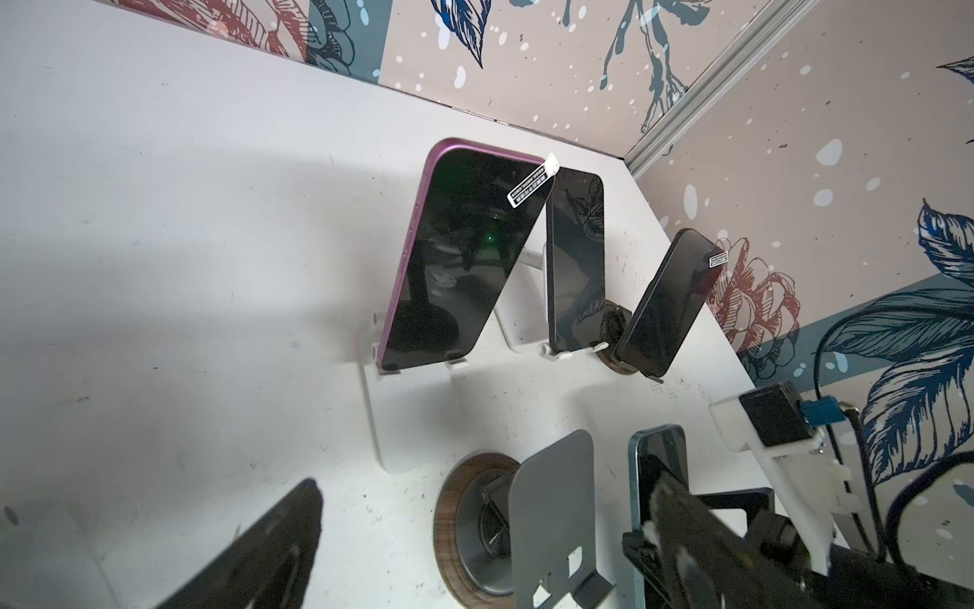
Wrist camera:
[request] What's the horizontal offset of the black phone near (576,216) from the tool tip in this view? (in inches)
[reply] The sideways correction needed to align the end effector with the black phone near (576,216) is 3.3in right.
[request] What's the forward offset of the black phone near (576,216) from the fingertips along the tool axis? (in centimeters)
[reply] Along the tool axis, the black phone near (576,216) sits beyond the tool tip by 23.3cm.
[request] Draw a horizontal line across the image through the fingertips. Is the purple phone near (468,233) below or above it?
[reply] The purple phone near (468,233) appears above the fingertips in the image.
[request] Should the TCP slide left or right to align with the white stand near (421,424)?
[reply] For alignment with the white stand near (421,424), the direction of travel is left.
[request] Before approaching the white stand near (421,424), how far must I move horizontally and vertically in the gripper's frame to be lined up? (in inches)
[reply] The sideways and vertical offset from the gripper's axis to the white stand near (421,424) is 1.8in left and 4.2in down.
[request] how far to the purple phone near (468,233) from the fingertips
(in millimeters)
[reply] The distance separating the purple phone near (468,233) from the fingertips is 116mm.
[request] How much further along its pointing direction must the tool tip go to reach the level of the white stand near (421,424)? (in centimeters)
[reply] The along-axis distance from the fingertips to the white stand near (421,424) works out to 12.9cm.
